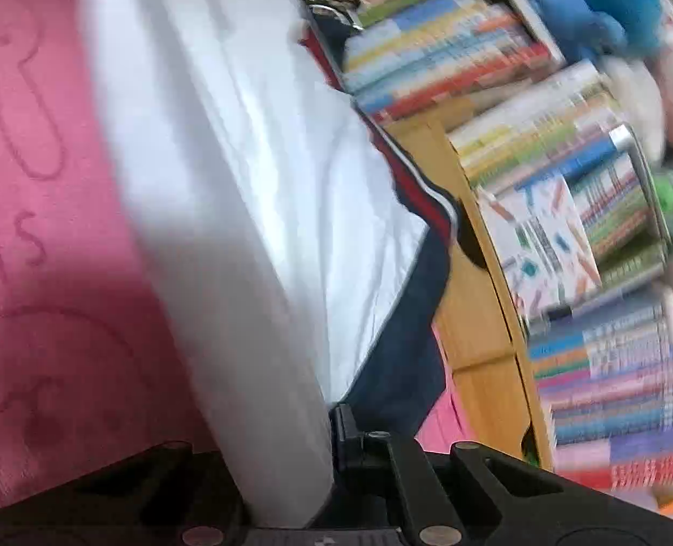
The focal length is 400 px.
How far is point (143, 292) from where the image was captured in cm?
14.2

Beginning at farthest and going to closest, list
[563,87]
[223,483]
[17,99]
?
[563,87] → [17,99] → [223,483]

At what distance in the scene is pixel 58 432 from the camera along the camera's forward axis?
8.9cm

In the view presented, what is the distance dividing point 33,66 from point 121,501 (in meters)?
0.166

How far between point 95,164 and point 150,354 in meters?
0.080

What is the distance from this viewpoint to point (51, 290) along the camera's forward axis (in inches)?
4.12

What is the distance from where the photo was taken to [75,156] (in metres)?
0.129

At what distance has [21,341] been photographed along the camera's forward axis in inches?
3.52

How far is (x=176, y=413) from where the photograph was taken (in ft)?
0.436

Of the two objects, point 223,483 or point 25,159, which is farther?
point 25,159

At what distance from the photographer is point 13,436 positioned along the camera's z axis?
0.248 feet

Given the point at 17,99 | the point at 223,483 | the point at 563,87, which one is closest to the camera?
the point at 223,483

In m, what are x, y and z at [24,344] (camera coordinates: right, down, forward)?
(-0.089, 0.017, 0.090)

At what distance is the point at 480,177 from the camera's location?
1.308 ft

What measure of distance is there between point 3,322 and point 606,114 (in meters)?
0.508

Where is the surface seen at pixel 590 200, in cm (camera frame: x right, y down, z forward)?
(28.3, -9.0, 38.7)

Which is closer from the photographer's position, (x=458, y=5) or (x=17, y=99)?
(x=17, y=99)

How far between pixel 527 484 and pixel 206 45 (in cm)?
21.5

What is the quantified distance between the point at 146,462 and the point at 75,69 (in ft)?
0.548

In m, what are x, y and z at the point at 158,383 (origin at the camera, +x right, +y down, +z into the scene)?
(-0.064, 0.038, 0.132)

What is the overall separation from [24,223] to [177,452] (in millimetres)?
89

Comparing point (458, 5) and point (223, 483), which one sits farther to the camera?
point (458, 5)

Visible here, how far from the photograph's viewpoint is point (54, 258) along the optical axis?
109 mm
